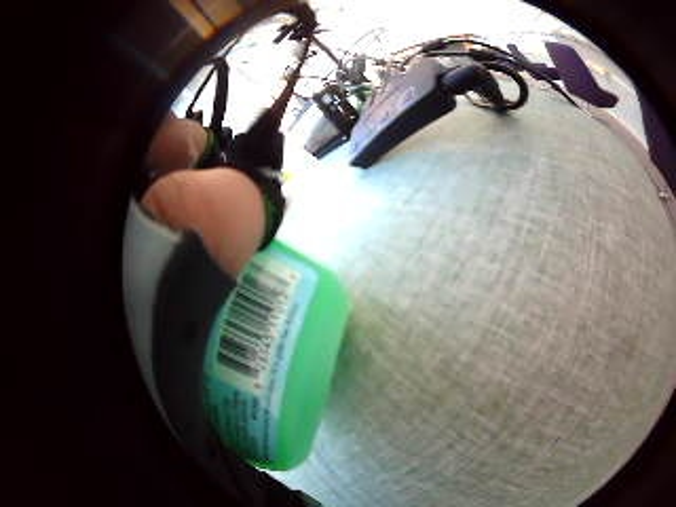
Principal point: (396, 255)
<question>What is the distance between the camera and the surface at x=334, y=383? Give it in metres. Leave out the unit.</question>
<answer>0.06</answer>
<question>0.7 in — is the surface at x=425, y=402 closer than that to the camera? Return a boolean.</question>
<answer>false</answer>
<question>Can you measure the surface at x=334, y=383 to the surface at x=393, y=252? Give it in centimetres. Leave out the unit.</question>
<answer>7</answer>
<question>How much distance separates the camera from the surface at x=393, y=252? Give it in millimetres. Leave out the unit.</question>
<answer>76</answer>
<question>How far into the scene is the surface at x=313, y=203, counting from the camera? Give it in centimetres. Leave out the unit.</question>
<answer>17</answer>
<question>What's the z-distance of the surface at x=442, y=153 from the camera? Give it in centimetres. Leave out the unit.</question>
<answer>9</answer>
